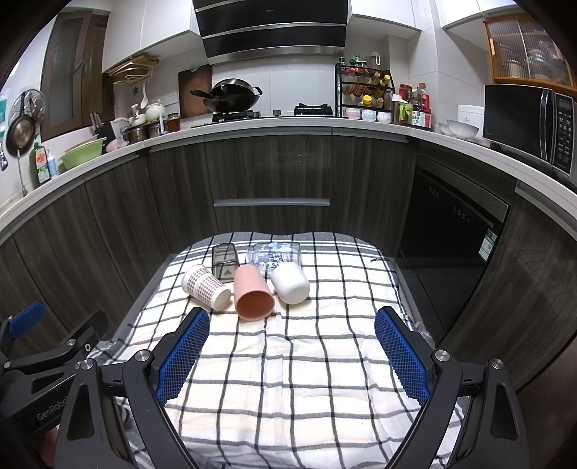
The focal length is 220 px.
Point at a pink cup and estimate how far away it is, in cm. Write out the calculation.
Pixel: (253, 297)
Opposite edges: (250, 264), (256, 320)
Size in pixels = sqrt((256 - 250)**2 + (320 - 264)**2) = 56 px
Real size ~ 11.5 cm
Depth = focal length * real size / size in pixels = 220 * 11.5 / 56 = 45.2 cm
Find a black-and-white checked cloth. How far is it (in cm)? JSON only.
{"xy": [301, 386], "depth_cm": 29.1}
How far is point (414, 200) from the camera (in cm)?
90.9
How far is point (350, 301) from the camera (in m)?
0.441
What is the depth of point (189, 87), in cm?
117.3
